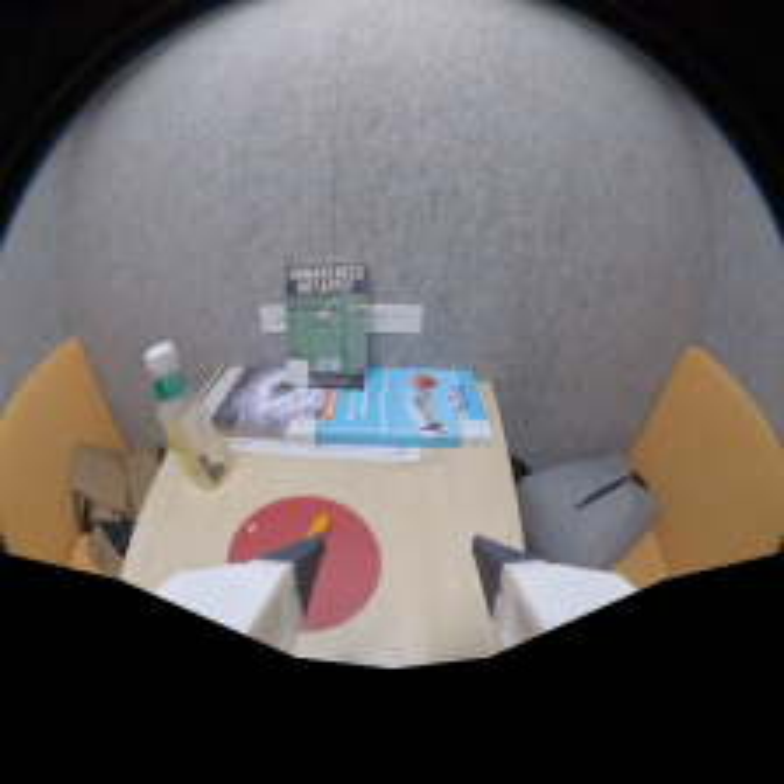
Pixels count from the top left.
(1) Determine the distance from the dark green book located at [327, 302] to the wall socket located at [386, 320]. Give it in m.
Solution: Close to 0.109 m.
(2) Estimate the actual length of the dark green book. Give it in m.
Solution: I'd say 0.200 m.
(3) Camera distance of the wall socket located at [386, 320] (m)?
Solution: 0.523 m.
